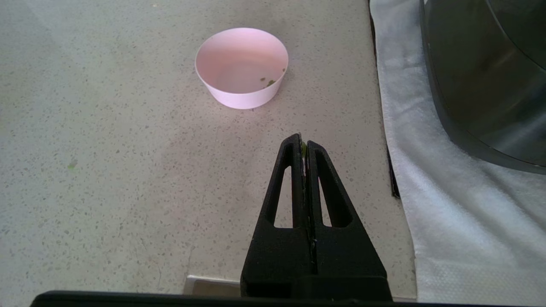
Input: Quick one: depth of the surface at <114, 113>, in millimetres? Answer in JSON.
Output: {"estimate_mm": 365}
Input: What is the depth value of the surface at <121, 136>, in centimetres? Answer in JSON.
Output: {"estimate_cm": 35}
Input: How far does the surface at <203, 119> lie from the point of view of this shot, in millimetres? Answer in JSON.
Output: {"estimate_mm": 362}
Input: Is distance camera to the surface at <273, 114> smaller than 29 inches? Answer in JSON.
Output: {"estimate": true}
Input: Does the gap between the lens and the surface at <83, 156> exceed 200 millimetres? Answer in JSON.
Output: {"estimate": true}
